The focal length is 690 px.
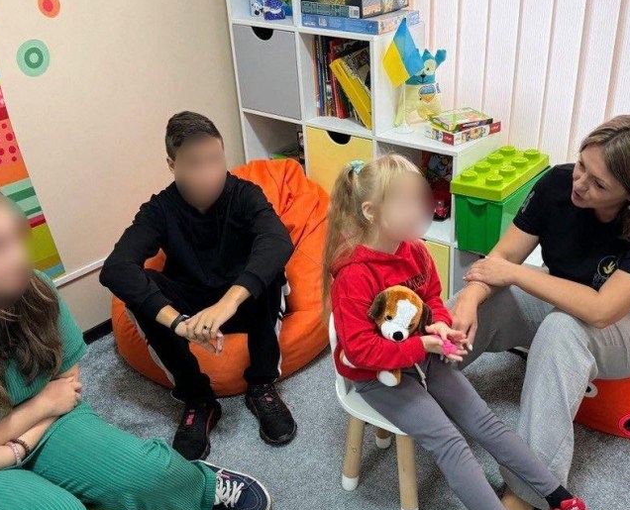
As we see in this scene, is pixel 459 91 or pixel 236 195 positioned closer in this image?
pixel 236 195

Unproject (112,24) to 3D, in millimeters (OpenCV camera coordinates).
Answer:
(-641, -731, 2235)

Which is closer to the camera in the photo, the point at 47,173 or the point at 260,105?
the point at 47,173

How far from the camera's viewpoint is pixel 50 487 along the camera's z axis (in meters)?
1.36

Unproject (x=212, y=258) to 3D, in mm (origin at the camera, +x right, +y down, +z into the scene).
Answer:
(-297, 12, 2024)

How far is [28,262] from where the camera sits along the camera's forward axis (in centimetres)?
134

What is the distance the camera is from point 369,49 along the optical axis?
2213mm

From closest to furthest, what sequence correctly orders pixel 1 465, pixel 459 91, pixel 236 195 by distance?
1. pixel 1 465
2. pixel 236 195
3. pixel 459 91

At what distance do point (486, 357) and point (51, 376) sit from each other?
1.29 m

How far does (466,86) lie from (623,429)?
1.21 meters

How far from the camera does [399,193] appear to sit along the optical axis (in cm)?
139

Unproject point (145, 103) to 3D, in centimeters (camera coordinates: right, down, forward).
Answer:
(-58, -52, 239)

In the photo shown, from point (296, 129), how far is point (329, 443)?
56.9 inches

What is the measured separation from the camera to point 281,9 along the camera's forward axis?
244cm

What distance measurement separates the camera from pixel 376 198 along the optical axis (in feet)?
4.59

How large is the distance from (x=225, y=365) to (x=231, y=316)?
0.24 meters

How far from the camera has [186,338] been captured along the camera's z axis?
177cm

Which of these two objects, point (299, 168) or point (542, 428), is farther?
point (299, 168)

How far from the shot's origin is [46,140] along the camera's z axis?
85.0 inches

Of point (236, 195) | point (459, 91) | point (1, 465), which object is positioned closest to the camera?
point (1, 465)

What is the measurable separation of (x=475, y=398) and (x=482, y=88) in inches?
46.1

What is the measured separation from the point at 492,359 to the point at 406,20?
1119 mm

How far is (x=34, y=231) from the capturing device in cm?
219
